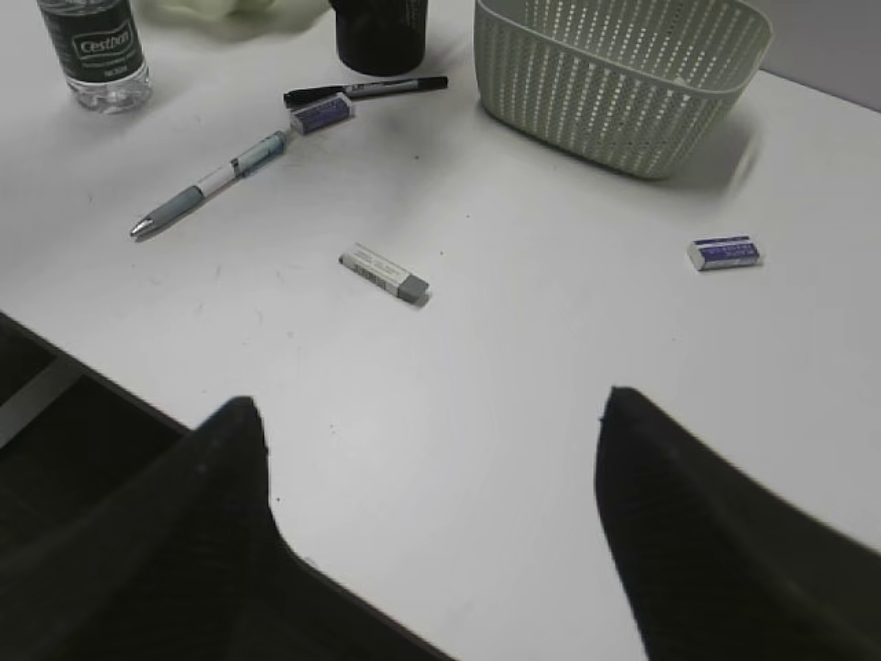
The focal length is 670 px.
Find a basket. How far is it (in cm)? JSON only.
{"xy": [620, 76], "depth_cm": 44.7}
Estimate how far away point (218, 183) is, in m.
0.461
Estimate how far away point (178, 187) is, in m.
0.463
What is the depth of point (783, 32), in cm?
59.8
